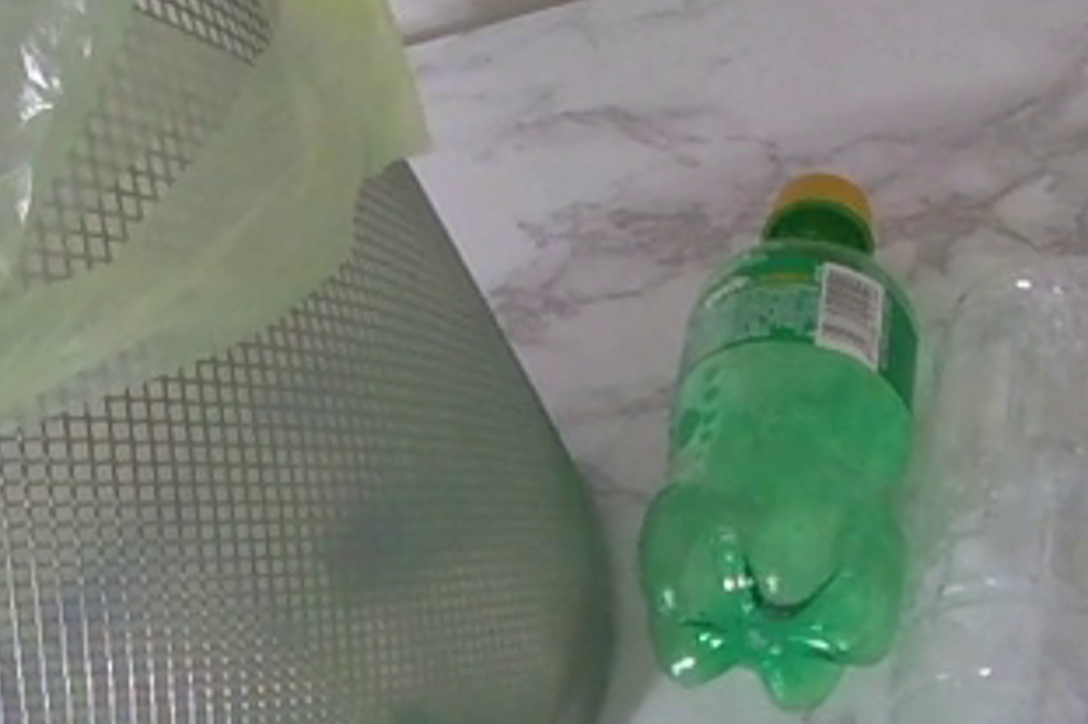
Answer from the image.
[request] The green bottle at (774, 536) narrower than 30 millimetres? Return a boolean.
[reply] False
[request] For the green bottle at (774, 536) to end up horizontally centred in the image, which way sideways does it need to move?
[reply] Left
